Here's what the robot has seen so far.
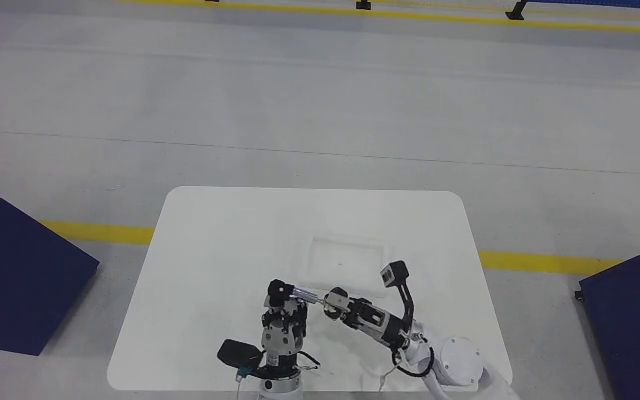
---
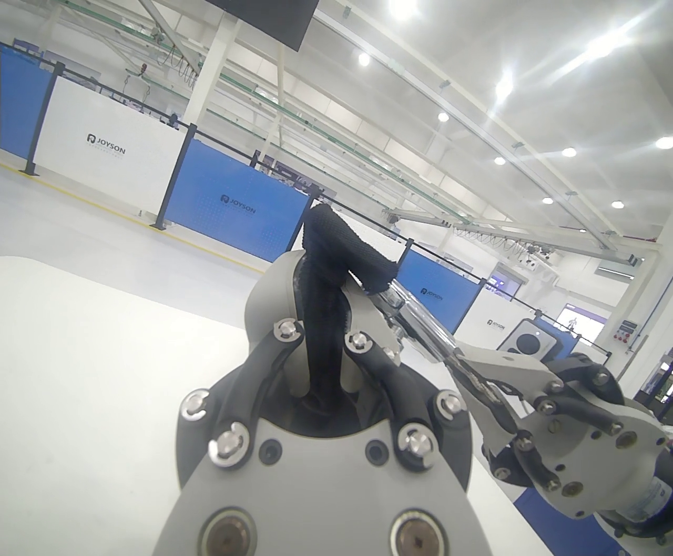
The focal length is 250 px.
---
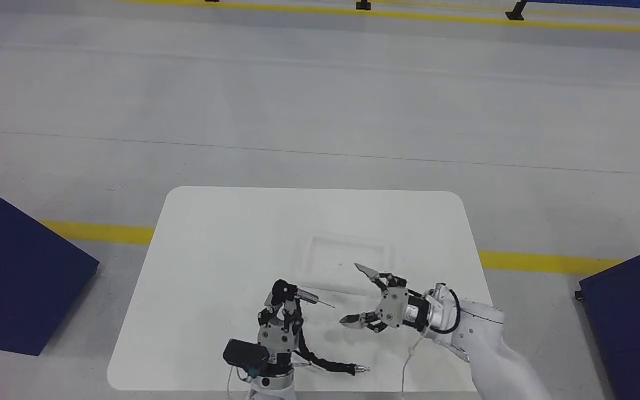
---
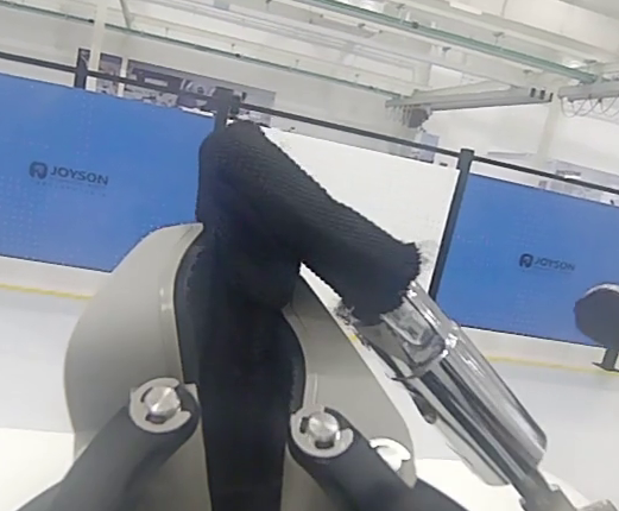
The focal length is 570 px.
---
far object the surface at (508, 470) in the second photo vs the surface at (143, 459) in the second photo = surface at (143, 459) in the second photo
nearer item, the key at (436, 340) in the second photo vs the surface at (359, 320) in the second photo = surface at (359, 320) in the second photo
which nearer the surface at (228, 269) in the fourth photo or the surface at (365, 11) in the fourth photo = surface at (228, 269) in the fourth photo
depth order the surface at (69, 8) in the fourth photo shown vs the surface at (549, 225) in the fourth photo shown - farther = surface at (69, 8) in the fourth photo shown
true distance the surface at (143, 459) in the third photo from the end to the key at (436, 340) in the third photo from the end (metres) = 0.32
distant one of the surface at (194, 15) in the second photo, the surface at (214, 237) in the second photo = surface at (194, 15) in the second photo
